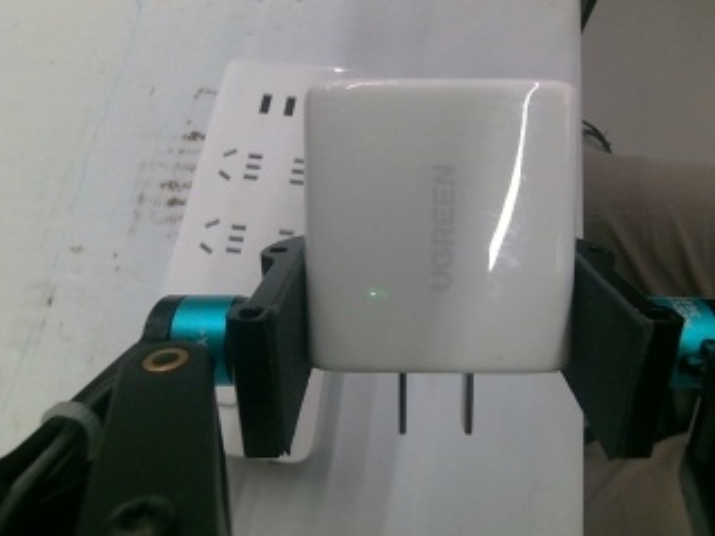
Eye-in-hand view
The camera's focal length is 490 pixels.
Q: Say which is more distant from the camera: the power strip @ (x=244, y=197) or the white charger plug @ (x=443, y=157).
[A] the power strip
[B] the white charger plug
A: A
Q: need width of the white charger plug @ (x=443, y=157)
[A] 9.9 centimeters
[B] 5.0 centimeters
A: B
